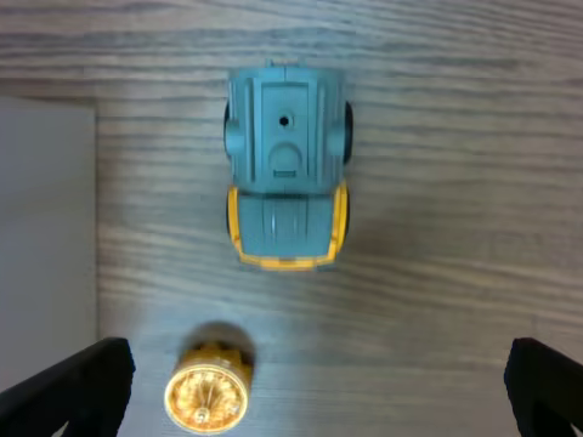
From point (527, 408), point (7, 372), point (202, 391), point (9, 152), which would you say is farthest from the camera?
point (202, 391)

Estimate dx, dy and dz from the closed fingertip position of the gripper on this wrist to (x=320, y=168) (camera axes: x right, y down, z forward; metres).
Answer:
(0.006, -0.055, 0.062)

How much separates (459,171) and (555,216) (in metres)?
0.068

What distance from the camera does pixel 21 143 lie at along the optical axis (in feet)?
0.525

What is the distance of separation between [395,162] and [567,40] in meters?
0.112

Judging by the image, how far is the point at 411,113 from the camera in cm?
21.5

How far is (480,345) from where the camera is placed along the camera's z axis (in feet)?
0.835

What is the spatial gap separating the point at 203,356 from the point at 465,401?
18.2 cm

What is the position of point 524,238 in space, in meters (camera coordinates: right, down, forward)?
(0.143, 0.012, 0.233)

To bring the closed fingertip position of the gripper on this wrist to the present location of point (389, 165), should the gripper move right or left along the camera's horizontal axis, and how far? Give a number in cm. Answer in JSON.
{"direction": "right", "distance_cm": 5.1}

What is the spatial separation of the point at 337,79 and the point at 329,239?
6.6 centimetres

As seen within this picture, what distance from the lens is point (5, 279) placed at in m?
0.163

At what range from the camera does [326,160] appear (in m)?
0.156

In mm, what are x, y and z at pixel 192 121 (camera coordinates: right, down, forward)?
(-54, -53, 220)

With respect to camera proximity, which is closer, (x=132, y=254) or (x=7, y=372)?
(x=7, y=372)

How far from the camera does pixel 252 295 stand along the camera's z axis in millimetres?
248

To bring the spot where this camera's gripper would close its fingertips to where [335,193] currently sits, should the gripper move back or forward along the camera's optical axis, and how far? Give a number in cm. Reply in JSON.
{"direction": "forward", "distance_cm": 6.9}

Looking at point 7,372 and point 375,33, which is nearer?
point 7,372

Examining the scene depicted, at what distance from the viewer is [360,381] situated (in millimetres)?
264

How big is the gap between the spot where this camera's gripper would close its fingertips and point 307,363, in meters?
0.178

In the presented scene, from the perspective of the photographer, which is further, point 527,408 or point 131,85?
point 131,85

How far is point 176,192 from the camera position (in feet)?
0.758

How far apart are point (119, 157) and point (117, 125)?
1.7cm

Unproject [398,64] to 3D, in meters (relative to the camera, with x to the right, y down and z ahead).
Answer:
(0.058, -0.083, 0.208)

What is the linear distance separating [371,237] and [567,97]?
0.443 ft

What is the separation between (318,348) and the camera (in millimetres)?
258

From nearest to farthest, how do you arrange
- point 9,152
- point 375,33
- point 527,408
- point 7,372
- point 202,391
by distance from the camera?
point 527,408, point 9,152, point 7,372, point 375,33, point 202,391
